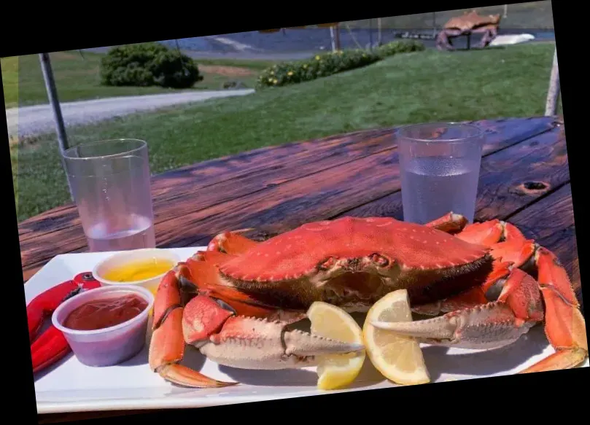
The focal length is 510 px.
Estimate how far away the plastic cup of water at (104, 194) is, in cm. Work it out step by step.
Endpoints: (109, 139), (109, 251)
Physical size ≈ 9.5 cm
Apparent size = 251 - 139 = 112 px
Depth = focal length · physical size / apparent size = 510 · 9.5 / 112 = 43.3 cm
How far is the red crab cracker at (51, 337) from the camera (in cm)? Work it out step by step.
Endpoints: (82, 272), (34, 373)
Physical size ≈ 8.2 cm
Apparent size = √((82 - 34)² + (373 - 272)²) = 112 px
Depth = focal length · physical size / apparent size = 510 · 8.2 / 112 = 37.3 cm
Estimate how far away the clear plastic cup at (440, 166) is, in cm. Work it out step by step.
Endpoints: (436, 122), (436, 219)
Physical size ≈ 8.4 cm
Apparent size = 219 - 122 = 97 px
Depth = focal length · physical size / apparent size = 510 · 8.4 / 97 = 44.2 cm
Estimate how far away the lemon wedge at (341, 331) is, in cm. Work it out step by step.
Endpoints: (325, 302), (337, 389)
Physical size ≈ 5.3 cm
Apparent size = √((337 - 325)² + (389 - 302)²) = 88 px
Depth = focal length · physical size / apparent size = 510 · 5.3 / 88 = 30.7 cm
